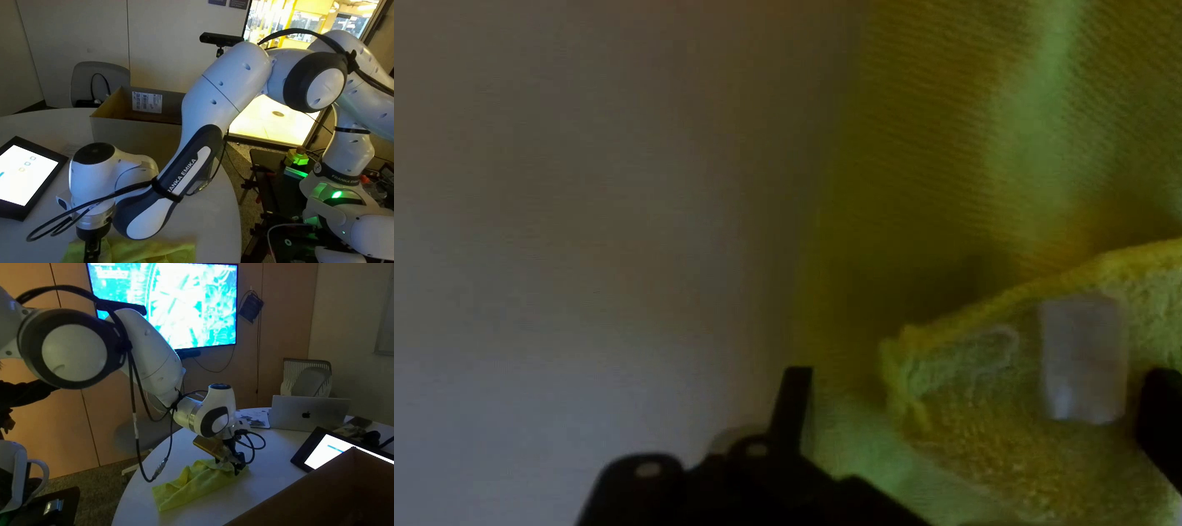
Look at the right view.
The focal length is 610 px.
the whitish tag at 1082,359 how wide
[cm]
2.0 centimetres.
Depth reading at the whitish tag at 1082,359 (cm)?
14.8 centimetres.
